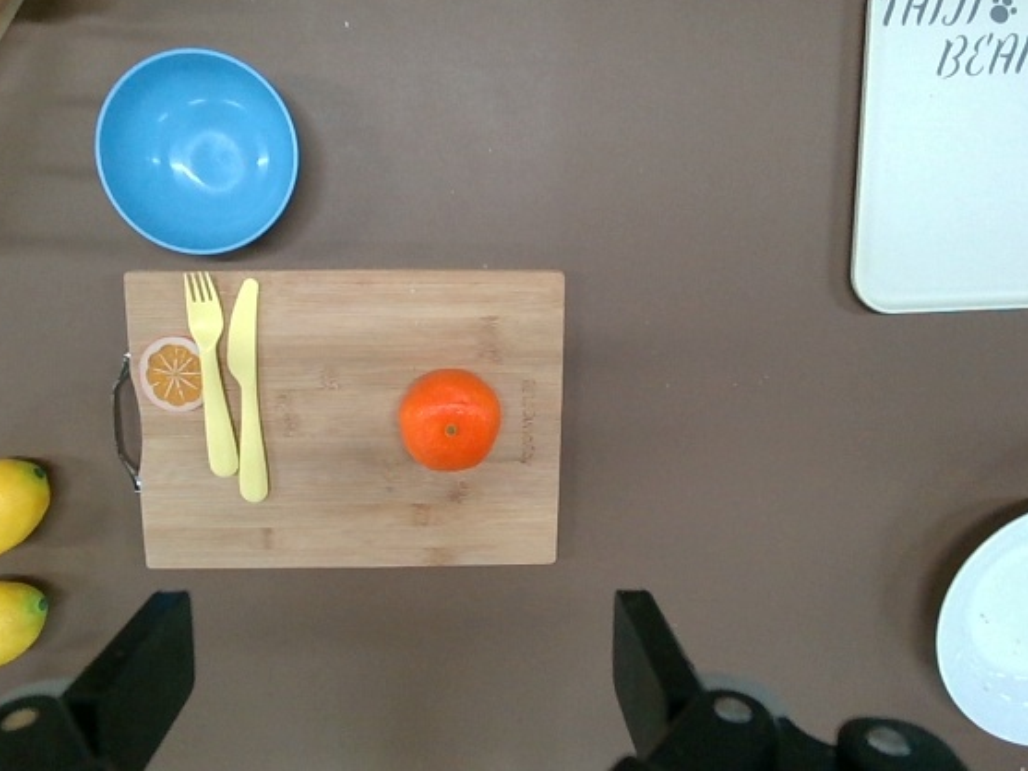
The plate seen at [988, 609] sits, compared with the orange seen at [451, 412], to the right in the photo.
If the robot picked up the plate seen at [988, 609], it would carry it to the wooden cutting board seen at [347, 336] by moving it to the left in the frame.
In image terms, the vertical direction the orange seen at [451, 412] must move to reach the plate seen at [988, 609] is down.
